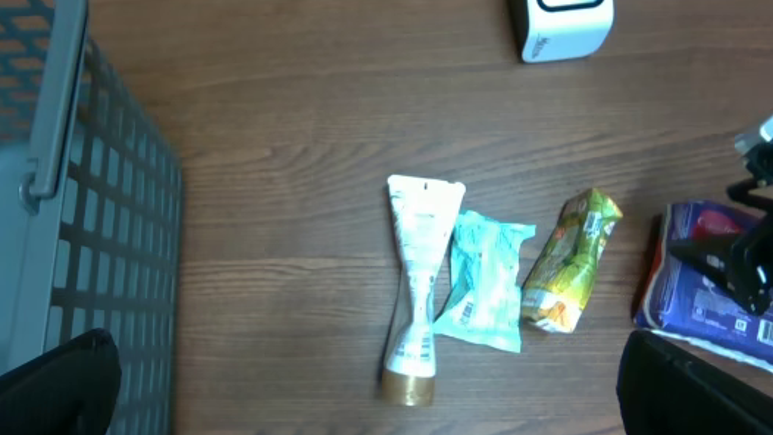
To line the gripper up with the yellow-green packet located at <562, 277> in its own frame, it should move 17.9 cm right and 18.5 cm down.
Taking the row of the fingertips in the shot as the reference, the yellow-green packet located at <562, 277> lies above it.
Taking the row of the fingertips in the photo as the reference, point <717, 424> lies below it.
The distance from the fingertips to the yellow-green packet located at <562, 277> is 37.7 cm.
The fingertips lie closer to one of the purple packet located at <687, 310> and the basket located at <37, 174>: the basket.
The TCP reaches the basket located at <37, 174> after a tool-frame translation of 15.6 cm left, 2.2 cm down and 13.7 cm forward.
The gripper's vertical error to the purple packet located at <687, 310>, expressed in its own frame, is 20.6 cm down.
